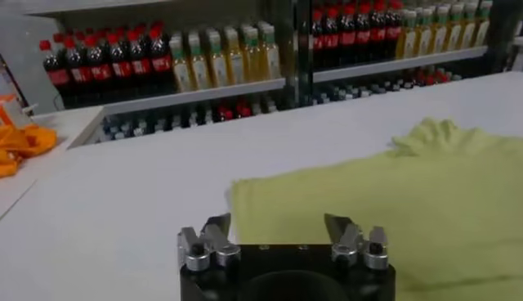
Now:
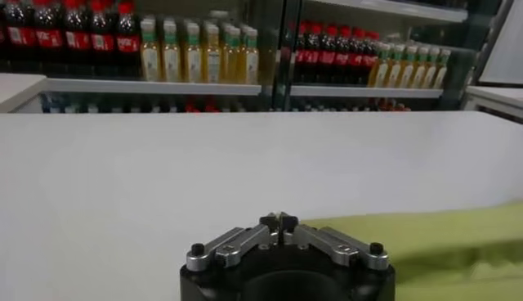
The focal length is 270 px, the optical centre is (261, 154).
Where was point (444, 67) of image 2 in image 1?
[485, 21]
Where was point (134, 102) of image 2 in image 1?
[175, 111]
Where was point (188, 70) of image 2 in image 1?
[216, 76]
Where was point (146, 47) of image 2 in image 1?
[177, 62]
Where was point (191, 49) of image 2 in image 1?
[216, 56]
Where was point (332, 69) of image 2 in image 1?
[354, 49]
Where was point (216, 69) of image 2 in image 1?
[240, 70]
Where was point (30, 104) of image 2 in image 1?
[96, 131]
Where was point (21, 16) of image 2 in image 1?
[78, 58]
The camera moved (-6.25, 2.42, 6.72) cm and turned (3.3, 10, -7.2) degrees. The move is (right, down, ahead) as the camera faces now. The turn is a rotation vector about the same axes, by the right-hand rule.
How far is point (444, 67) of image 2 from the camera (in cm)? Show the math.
Match in image 1: (485, 21)
Lens distortion: small
Corrected for the turn = (485, 21) rotated by (-3.3, -10, 7.2) degrees = (423, 76)
Shift in x = 423 - 444 = -21 px
Pixels from centre = 423 - 261 = 162 px
Depth = (focal length × move right - pixels from centre × move ahead) / shift = (270 × (-6.25) - 162 × 6.72) / (-21) = (-1687.5 - 1088.64) / (-21) = -2776.14 / (-21) = 132.2 cm
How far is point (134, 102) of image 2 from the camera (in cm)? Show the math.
Match in image 1: (175, 111)
Lens distortion: small
Corrected for the turn = (175, 111) rotated by (-3.3, -10, 7.2) degrees = (126, 110)
Shift in x = 126 - 134 = -8 px, too small to triangulate
Depth ≈ 112.8 cm
